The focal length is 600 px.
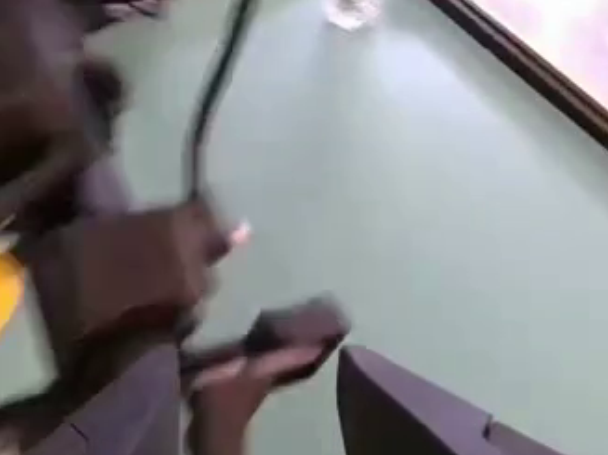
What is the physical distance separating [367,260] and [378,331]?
7.0cm

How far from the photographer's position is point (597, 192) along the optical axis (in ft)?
1.950

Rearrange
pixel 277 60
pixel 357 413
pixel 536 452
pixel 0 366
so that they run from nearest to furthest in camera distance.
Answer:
pixel 536 452 → pixel 357 413 → pixel 0 366 → pixel 277 60

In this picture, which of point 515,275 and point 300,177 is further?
point 300,177

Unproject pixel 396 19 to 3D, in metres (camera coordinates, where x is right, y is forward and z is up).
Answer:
(0.104, 0.740, 0.241)

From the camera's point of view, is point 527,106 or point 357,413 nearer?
point 357,413

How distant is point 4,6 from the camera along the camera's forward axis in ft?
0.655

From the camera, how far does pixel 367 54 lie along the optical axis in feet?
2.327

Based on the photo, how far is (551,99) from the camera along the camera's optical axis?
0.657 metres

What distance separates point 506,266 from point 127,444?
1.728 ft

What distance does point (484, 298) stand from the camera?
1.763 ft

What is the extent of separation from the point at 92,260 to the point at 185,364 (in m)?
0.060

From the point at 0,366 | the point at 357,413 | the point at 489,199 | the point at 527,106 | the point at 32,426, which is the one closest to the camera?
the point at 357,413

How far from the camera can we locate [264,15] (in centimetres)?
75.7

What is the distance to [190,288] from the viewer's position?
19.1 centimetres

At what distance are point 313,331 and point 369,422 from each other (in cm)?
14.7

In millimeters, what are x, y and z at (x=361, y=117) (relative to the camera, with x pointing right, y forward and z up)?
(57, 656, 114)

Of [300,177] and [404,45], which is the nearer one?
[300,177]

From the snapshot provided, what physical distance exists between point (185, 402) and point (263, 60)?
56.1 centimetres

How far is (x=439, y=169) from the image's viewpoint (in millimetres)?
615

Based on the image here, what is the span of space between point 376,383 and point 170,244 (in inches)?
4.50

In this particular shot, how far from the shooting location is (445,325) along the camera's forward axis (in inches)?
20.62

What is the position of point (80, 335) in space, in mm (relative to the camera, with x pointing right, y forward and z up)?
(-74, 190, -36)
